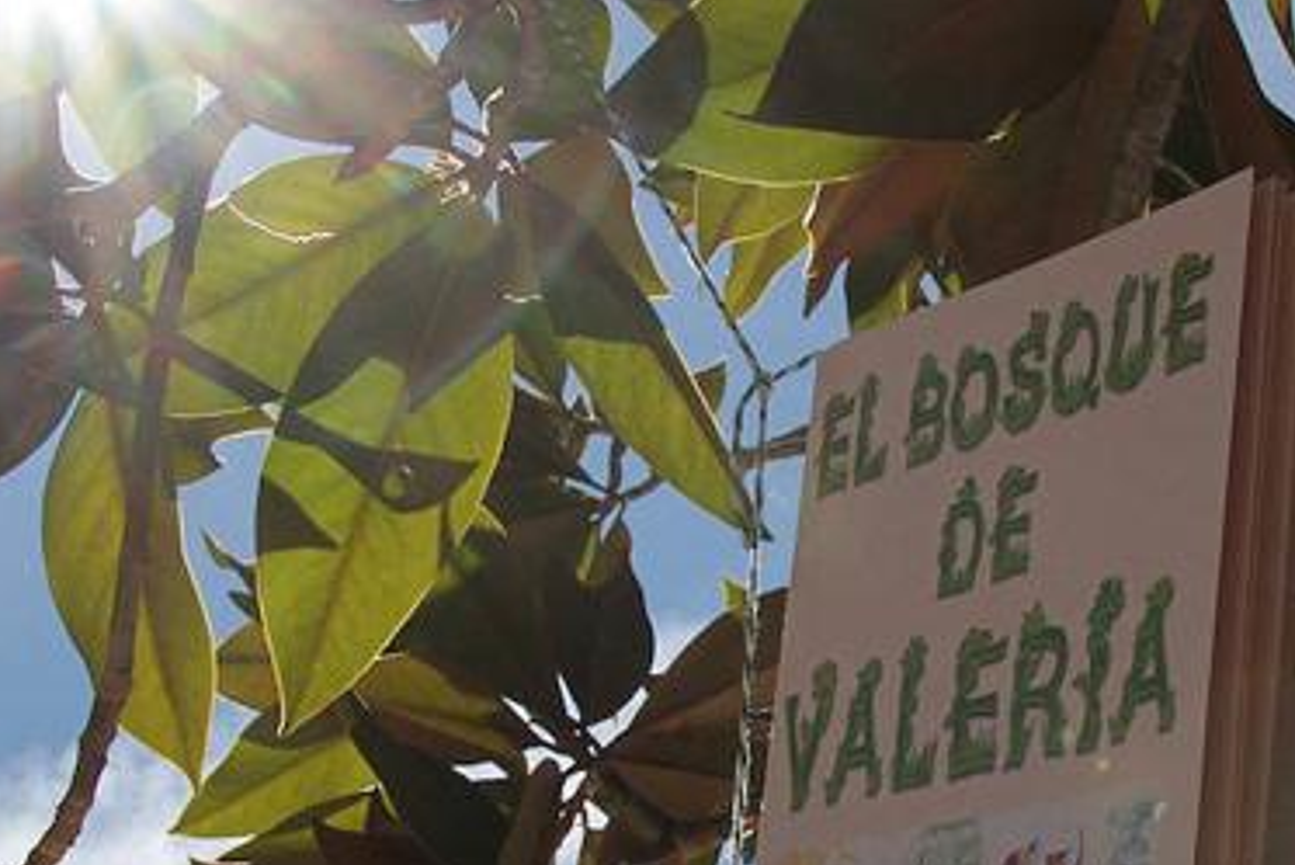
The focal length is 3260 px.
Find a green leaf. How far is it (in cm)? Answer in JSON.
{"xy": [380, 460], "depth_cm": 87.2}
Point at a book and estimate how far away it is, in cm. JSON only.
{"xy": [1098, 825], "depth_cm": 67.2}
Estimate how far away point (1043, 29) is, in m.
0.802
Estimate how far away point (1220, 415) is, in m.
0.682
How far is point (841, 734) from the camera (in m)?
0.754
